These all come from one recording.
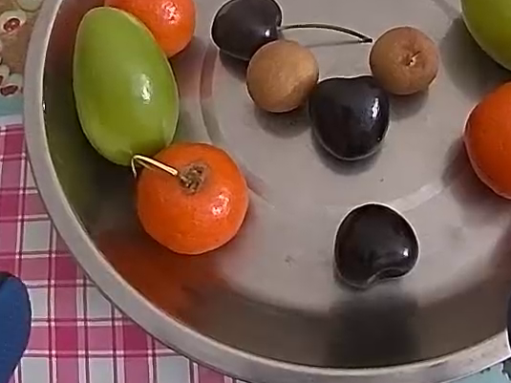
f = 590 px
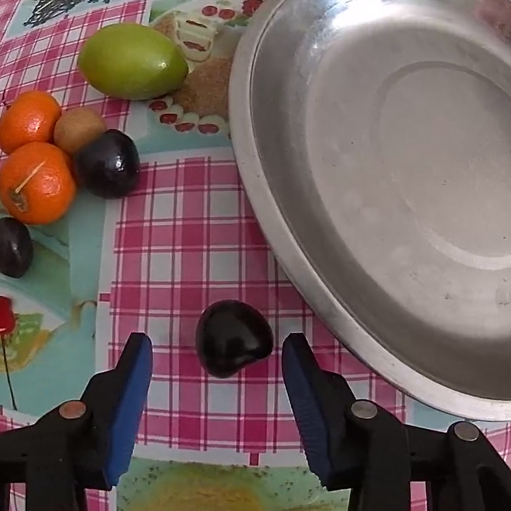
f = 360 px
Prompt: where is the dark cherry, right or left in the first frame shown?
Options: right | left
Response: right

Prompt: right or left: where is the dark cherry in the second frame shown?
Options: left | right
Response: left

